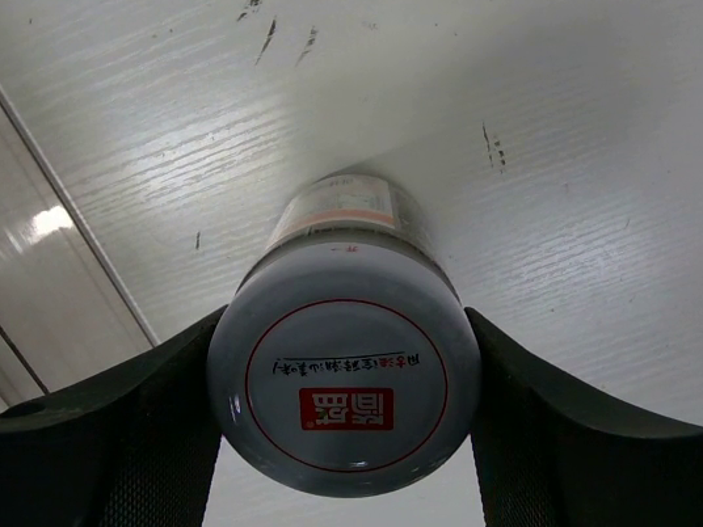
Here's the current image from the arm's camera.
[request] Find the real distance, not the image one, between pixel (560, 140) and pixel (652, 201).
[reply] ~0.044m
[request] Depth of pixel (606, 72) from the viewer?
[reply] ~0.175m
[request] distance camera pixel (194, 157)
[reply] ~0.190m
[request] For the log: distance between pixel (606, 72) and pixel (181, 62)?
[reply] ~0.149m
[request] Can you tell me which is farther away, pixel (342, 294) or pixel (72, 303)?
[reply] pixel (72, 303)
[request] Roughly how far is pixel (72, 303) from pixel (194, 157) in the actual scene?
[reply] ~0.081m
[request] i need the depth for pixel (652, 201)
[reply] ~0.190m
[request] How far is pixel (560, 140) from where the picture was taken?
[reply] ~0.184m
